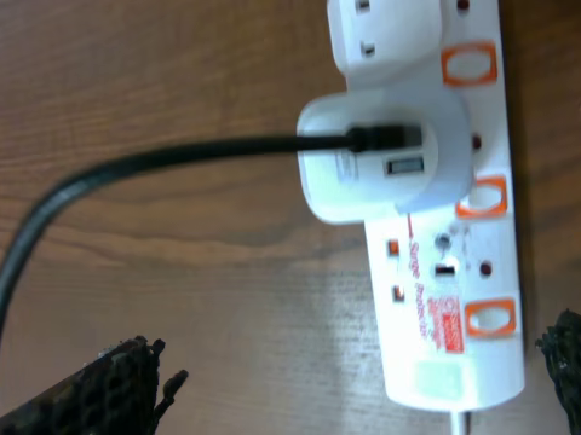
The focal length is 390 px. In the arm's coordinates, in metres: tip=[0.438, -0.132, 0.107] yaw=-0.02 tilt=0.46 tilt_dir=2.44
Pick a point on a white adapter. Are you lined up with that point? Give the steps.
White adapter: at (387, 183)
Where the gripper would land: (413, 262)
Error right in the picture ≈ -0.004 m
Error up in the picture ≈ 0.039 m
Picture right, in the arm's axes = (cos(yaw), sin(yaw)) = (cos(-0.02), sin(-0.02)) = (1.000, -0.020)
Picture up, in the arm's axes = (-sin(yaw), cos(yaw)) = (0.020, 1.000)
Move = error right × picture right + error up × picture up = -0.004 × (1.000, -0.020) + 0.039 × (0.020, 1.000) = (-0.003, 0.039) m
Target = tip + move = (0.438, -0.132) + (-0.003, 0.039) = (0.435, -0.093) m
Distance to move = √((-0.003)² + 0.039²) = 0.039 m
Lined up (within 0.02 m)? 0.039 ≥ 0.02, so no
